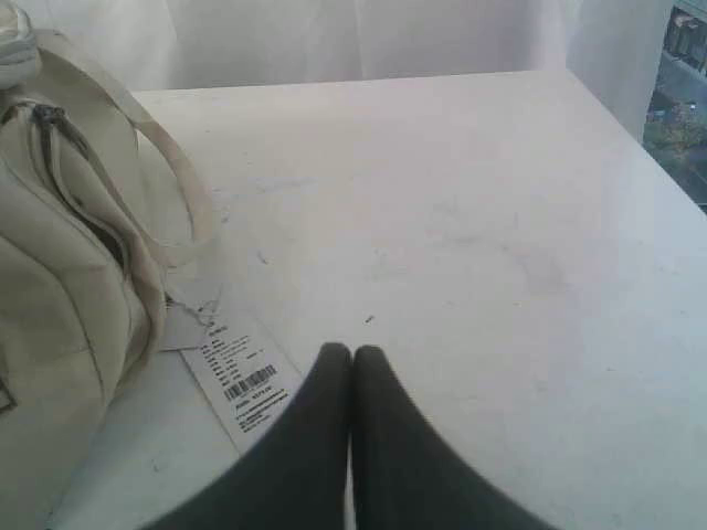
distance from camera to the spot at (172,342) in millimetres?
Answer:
333
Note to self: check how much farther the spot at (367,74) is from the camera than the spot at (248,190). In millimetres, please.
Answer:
261
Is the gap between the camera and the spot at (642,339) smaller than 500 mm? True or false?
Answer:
True.
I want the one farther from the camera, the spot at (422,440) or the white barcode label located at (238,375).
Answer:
white barcode label located at (238,375)
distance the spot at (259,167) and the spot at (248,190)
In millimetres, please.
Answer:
43
